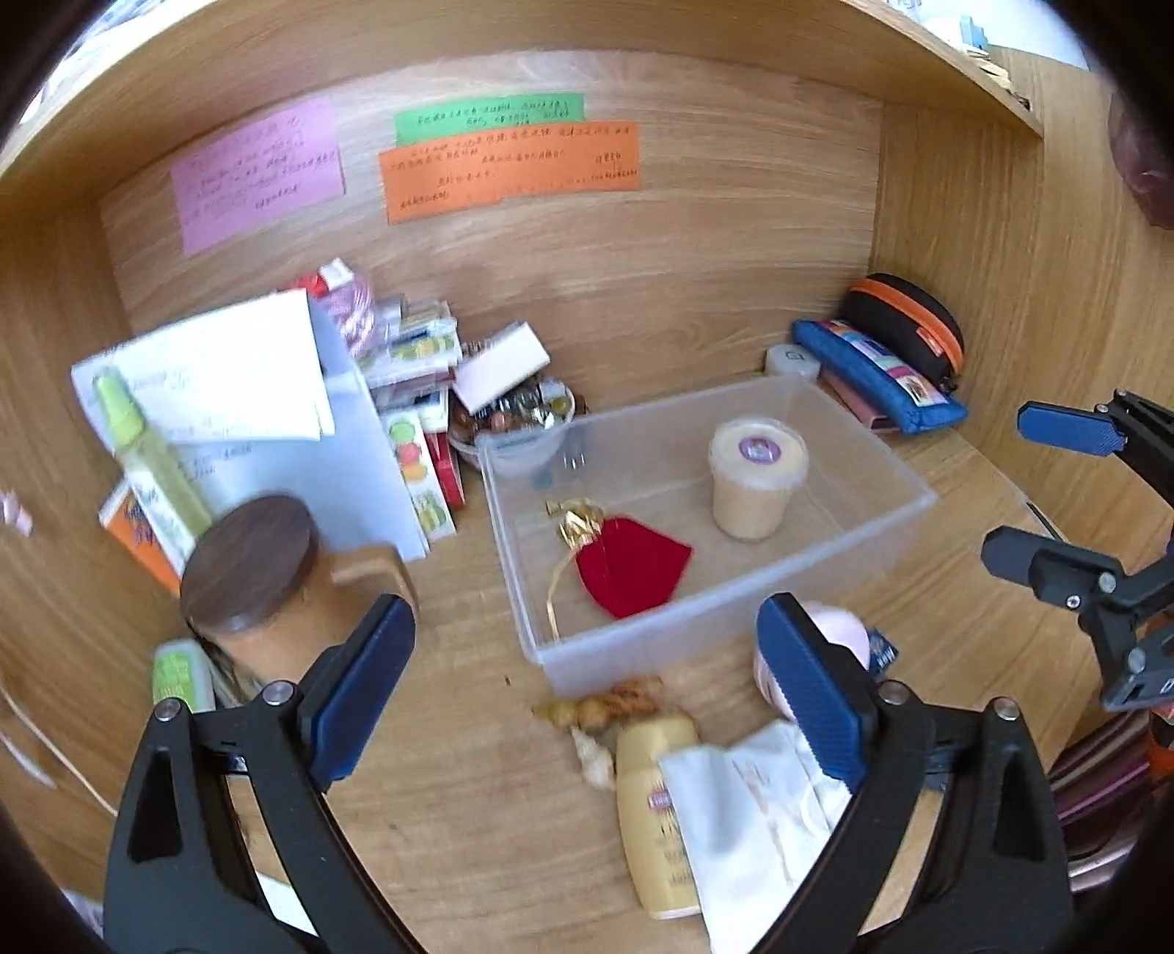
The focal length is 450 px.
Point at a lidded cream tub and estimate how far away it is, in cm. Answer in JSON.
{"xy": [756, 478], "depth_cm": 26.4}
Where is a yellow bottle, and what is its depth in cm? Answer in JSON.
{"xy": [657, 808], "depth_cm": 16.0}
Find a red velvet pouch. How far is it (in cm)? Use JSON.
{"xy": [635, 566], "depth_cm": 28.0}
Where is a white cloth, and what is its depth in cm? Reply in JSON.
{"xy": [756, 823], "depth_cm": 13.6}
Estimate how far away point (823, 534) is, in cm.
30.5
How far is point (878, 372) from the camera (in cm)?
36.6
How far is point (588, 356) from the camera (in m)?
0.413
